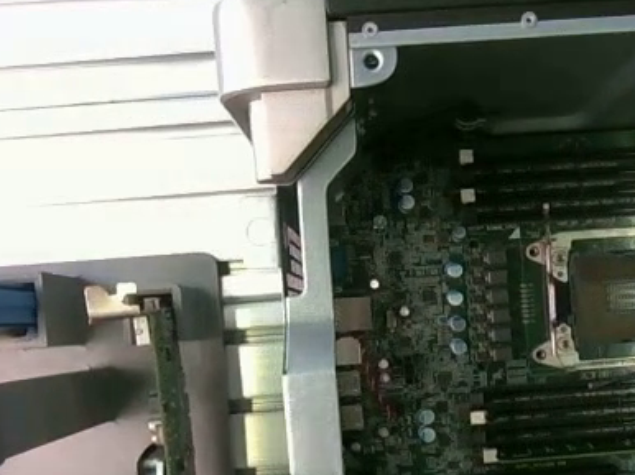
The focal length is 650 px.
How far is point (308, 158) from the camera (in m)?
0.212
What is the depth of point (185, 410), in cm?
33.0
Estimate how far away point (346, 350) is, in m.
0.322
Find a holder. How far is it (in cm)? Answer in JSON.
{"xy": [83, 410], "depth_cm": 32.6}
